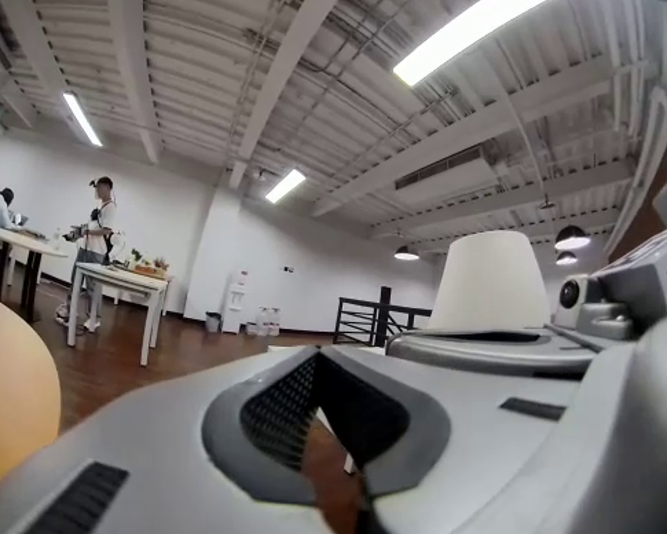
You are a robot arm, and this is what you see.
Operator: What's the z-distance of pixel [249, 247] from the camera?
A) 821 centimeters
B) 170 centimeters
C) 374 centimeters
Robot: C)
Operator: How far does the camera sit from pixel [341, 157]?
A) 157 centimeters
B) 508 centimeters
C) 283 centimeters
D) 914 centimeters
Robot: C)
Operator: Which lies at a shorter distance from the camera: pixel [135, 362] or pixel [274, 136]?
A) pixel [135, 362]
B) pixel [274, 136]
Robot: A)
Operator: Need depth of pixel [327, 167] from the camera.
A) 313 centimeters
B) 1334 centimeters
C) 2756 centimeters
D) 646 centimeters
Robot: A)
Operator: Depth to pixel [339, 141], please.
A) 456 centimeters
B) 248 centimeters
C) 134 centimeters
Robot: B)
Operator: Tell me how far into the scene pixel [286, 185] sits, measured from the camera.
A) 266 centimeters
B) 184 centimeters
Robot: A)
Operator: Please estimate how far pixel [135, 362] lies from pixel [341, 157].
A) 348 centimeters
B) 516 centimeters
C) 235 centimeters
D) 159 centimeters
Robot: A)
